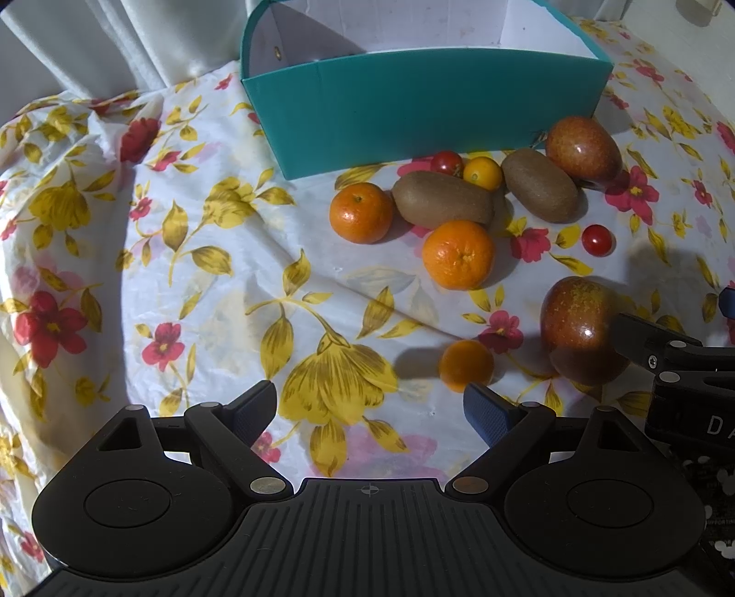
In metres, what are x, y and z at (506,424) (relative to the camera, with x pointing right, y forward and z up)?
(0.043, 0.096, -0.038)

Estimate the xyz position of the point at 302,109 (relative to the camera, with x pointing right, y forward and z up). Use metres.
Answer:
(-0.045, 0.207, 0.133)

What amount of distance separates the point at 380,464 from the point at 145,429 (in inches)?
6.10

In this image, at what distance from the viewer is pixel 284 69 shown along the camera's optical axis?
6.87 inches

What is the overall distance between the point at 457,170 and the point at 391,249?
79 millimetres

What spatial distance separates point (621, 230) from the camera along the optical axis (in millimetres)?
235

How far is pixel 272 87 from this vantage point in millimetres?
185

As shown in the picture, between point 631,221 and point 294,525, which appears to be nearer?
point 294,525

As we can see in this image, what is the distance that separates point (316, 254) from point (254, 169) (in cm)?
11.3

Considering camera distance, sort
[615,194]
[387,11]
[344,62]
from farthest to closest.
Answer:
[387,11], [615,194], [344,62]

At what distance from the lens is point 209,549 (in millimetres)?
41

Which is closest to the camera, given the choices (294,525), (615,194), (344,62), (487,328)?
(294,525)

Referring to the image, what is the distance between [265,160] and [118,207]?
0.187m

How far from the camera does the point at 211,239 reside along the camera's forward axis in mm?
265

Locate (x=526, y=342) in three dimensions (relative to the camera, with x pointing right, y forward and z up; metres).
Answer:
(0.106, 0.213, -0.026)

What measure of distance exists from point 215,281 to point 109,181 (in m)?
0.217

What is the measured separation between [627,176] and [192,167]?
1.443ft

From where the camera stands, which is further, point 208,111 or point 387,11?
point 208,111

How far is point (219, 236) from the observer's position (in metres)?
0.264

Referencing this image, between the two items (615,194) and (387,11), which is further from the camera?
(387,11)

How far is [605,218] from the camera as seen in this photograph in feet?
0.786

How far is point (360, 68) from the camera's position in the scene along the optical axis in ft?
0.594

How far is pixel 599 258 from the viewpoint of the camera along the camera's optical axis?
0.750ft
